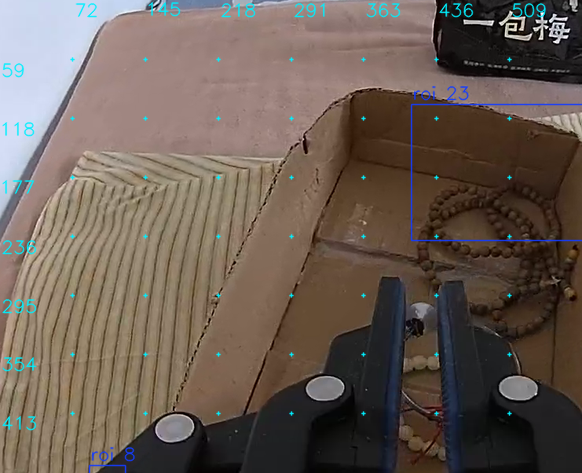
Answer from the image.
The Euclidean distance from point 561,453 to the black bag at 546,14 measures 17.5 inches.
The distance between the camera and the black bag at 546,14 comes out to 14.8 inches.
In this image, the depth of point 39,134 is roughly 16.9 inches.
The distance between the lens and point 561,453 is 2.3 inches.
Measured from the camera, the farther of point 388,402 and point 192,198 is point 192,198.
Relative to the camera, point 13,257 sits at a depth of 13.0 inches.
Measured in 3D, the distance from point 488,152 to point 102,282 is 10.7 inches.
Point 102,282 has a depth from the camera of 12.0 inches.
